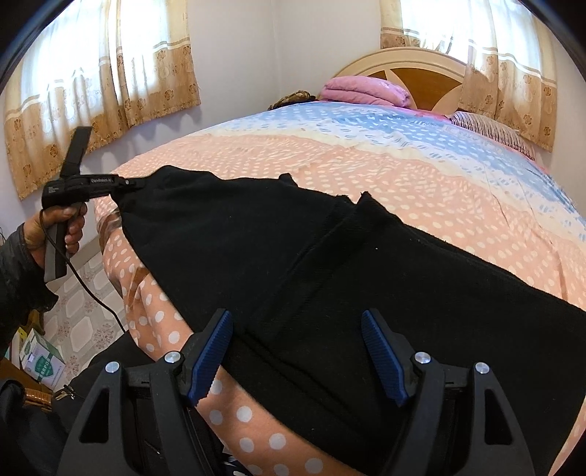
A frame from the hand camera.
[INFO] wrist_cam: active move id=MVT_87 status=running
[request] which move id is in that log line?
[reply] The move id is MVT_87.
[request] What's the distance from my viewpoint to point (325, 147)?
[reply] 412 millimetres.
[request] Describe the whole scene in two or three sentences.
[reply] A bed with a peach, white and blue patterned cover fills most of the view, with dark garments spread over it. Pink folded bedding sits near a curved wooden headboard, and there are light patterned curtains on both sides of the room. Two dark gripper fingers show at the bottom, and a person's hand at the left holds another gripper-like device.
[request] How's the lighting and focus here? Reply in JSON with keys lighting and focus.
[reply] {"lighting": "bright, daylight from the windows", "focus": "mostly sharp"}
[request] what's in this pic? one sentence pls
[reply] A bedroom seen from a wrist or hand-held camera, with black clothing laid across a patterned bed and someone at the left holding a second gripper.
